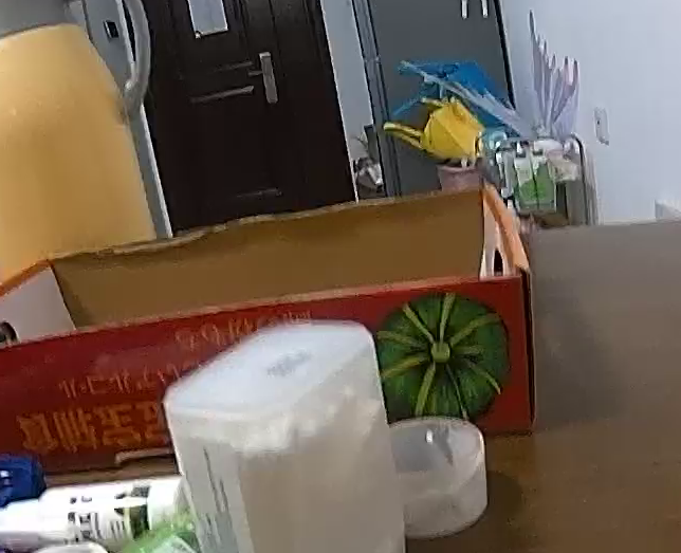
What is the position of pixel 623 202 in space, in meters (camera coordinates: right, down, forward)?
(0.665, -0.197, 1.790)

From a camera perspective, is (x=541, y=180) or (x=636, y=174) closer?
(x=636, y=174)

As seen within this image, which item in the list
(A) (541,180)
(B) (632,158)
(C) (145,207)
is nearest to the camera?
(C) (145,207)

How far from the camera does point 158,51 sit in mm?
4712

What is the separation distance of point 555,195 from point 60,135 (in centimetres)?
167.0

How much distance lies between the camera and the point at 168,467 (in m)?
0.346

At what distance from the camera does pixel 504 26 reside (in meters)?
2.949

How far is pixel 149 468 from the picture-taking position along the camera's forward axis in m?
0.348

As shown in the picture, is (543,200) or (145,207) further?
(543,200)

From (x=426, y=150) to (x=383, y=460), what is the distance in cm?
267.0

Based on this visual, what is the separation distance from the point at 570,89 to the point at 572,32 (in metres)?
0.173

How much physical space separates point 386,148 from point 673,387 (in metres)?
2.883

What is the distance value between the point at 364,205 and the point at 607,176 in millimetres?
1522

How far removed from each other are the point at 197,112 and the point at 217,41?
0.462 metres

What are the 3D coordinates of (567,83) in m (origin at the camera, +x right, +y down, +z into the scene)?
(0.635, -0.571, 2.142)

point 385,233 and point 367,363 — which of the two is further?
point 385,233

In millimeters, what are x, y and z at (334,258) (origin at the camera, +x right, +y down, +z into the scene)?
(-4, -13, 546)

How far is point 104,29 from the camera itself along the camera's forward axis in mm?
4394

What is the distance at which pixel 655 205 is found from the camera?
1587 millimetres

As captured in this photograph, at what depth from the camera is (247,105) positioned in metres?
4.739

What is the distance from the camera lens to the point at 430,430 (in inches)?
11.58

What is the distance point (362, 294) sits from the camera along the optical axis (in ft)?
1.032

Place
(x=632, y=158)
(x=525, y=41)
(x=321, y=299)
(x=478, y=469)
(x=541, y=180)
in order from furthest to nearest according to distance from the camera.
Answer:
1. (x=525, y=41)
2. (x=541, y=180)
3. (x=632, y=158)
4. (x=321, y=299)
5. (x=478, y=469)
